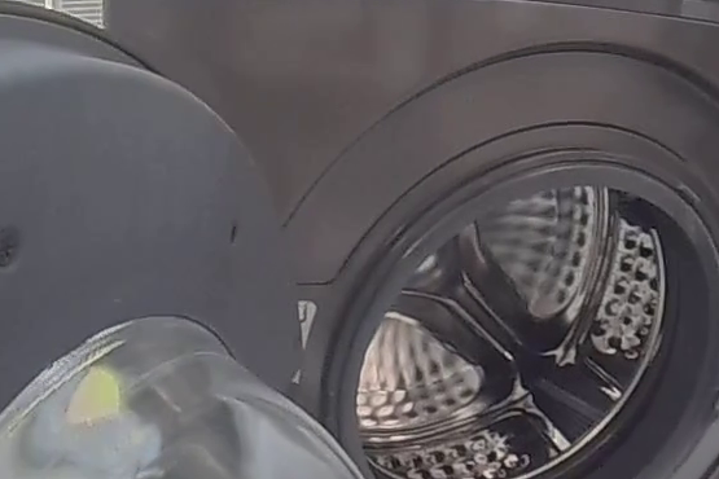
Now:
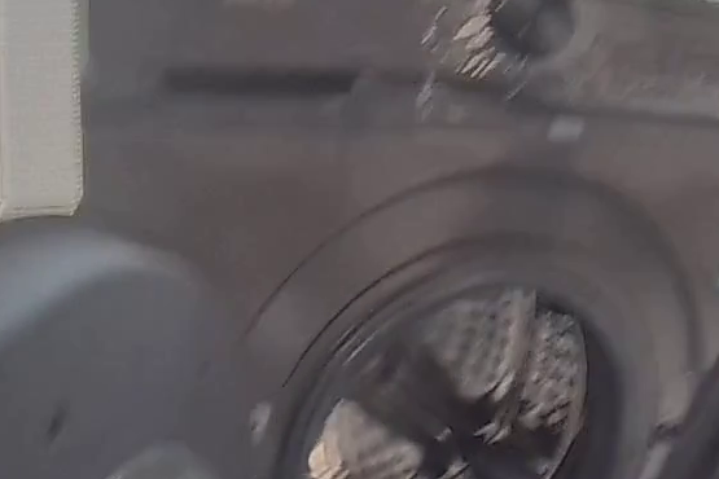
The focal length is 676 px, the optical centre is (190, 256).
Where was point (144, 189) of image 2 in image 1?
[175, 48]
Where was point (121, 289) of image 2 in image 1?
[103, 93]
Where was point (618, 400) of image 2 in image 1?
[704, 323]
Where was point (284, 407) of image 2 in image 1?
[334, 302]
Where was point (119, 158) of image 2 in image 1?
[147, 14]
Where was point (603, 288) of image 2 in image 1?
[692, 194]
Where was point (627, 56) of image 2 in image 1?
out of view
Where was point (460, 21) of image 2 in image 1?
out of view
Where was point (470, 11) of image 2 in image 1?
out of view
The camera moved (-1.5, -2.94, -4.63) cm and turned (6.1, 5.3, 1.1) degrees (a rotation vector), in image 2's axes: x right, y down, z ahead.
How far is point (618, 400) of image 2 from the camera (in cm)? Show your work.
Match in image 1: (704, 323)
Lens distortion: too large to triangulate
Depth: about 51.5 cm
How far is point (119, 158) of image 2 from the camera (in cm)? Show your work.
Match in image 1: (147, 14)
Lens distortion: too large to triangulate
Depth: about 41.3 cm
